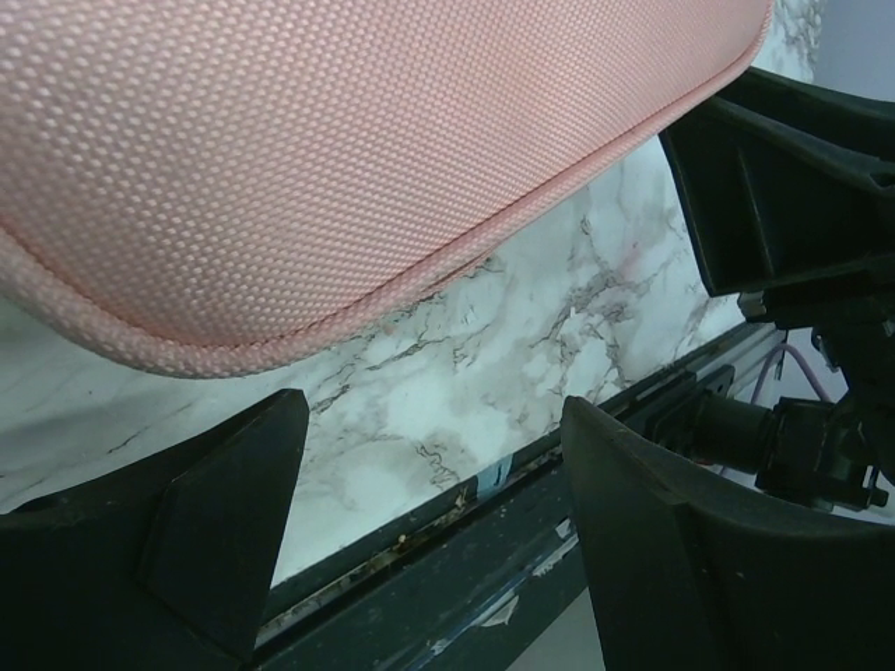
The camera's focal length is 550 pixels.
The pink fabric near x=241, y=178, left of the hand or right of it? left
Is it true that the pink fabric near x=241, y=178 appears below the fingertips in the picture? no
